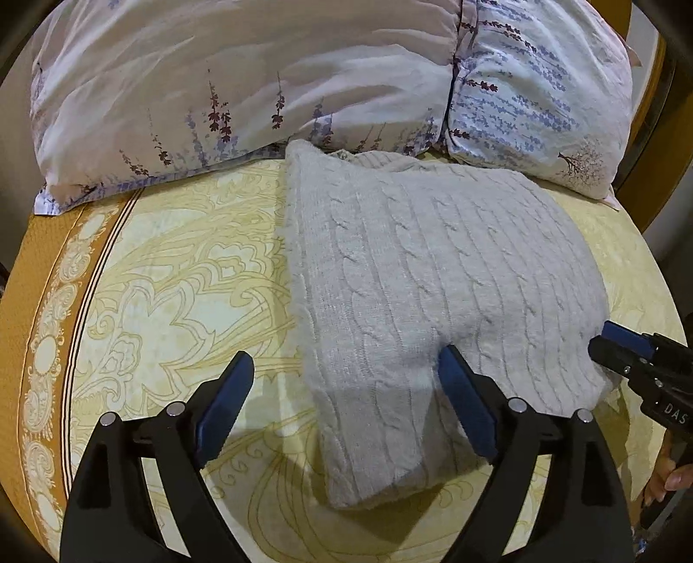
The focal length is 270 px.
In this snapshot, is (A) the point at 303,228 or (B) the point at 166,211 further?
(B) the point at 166,211

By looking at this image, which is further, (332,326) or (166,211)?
(166,211)

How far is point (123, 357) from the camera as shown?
0.412ft

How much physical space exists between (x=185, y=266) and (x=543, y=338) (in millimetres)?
227

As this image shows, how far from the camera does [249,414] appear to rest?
118 millimetres

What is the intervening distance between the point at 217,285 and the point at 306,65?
0.19 meters

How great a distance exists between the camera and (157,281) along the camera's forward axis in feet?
0.53

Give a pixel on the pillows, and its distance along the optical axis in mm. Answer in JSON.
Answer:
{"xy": [242, 86], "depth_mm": 165}

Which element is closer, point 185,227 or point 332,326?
point 332,326

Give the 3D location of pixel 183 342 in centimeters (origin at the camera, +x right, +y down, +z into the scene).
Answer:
(-9.8, 3.7, 13.8)

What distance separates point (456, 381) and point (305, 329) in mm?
62

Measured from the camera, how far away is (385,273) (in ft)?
0.37

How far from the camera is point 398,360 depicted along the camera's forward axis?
0.10 metres

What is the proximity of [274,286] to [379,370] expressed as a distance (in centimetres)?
9.2

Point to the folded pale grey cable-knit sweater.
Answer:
(433,268)

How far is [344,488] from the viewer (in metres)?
0.08

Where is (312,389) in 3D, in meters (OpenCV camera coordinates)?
(-0.013, 0.042, 0.098)

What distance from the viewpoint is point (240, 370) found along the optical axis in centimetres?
9.6

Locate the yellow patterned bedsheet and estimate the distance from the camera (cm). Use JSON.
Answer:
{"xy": [173, 281], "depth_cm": 16.1}

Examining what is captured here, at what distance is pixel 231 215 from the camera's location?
0.20 meters
